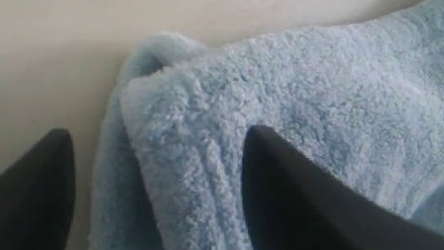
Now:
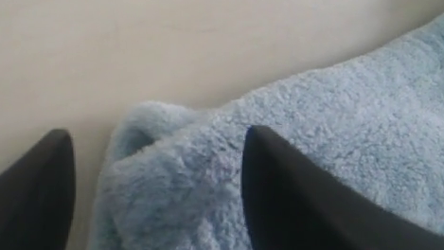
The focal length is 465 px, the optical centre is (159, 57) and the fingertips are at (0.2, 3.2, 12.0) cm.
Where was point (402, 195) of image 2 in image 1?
[383, 150]
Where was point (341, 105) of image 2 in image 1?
[338, 61]
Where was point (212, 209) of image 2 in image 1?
[221, 133]
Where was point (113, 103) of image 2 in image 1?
[127, 32]
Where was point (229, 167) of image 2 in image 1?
[239, 97]
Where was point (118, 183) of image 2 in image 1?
[138, 96]
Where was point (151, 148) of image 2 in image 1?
[171, 68]
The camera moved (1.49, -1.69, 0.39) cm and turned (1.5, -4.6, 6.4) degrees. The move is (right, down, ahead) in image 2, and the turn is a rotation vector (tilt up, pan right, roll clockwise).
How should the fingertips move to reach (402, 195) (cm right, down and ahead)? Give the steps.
Match in image 1: (383, 150)
Lens distortion: small
Corrected for the turn = (383, 150) rotated by (-1.5, 4.6, -6.4) degrees = (443, 138)
Parallax in y = 138 - 195 = -57 px
Pixels from centre = 138 - 57 = 81 px
Depth = (focal length * move down - pixels from centre * move ahead) / parallax = (465 * (-1.69) - 81 * 0.39) / (-57) = (-785.85 - 31.59) / (-57) = -817.44 / (-57) = 14.3 cm
Right of the camera = (x - centre x) * depth / focal length = (402 - 159) * 14.3 / 465 = 7.5 cm
Down from the camera = (y - centre y) * depth / focal length = (195 - 57) * 14.3 / 465 = 4.2 cm
From the fingertips = (right, down, depth) - fingertips = (7.5, 4.2, 14.3) - (0.2, 3.2, 12.0) = (7.3, 1.0, 2.3) cm
Between the fingers? no
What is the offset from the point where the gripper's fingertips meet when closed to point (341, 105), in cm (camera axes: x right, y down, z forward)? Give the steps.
Match in image 1: (338, 61)
Lens distortion: small
Corrected for the turn = (338, 61) rotated by (-1.5, 4.6, -6.4) degrees = (382, 51)
Parallax in y = 51 - 105 = -54 px
Pixels from centre = 51 - 57 = -6 px
Depth = (focal length * move down - pixels from centre * move ahead) / parallax = (465 * (-1.69) - (-6) * 0.39) / (-54) = (-785.85 - (-2.34)) / (-54) = -783.51 / (-54) = 14.5 cm
Right of the camera = (x - centre x) * depth / focal length = (341 - 159) * 14.5 / 465 = 5.7 cm
Down from the camera = (y - centre y) * depth / focal length = (105 - 57) * 14.5 / 465 = 1.5 cm
From the fingertips = (right, down, depth) - fingertips = (5.7, 1.5, 14.5) - (0.2, 3.2, 12.0) = (5.5, -1.7, 2.5) cm
Between the fingers? no
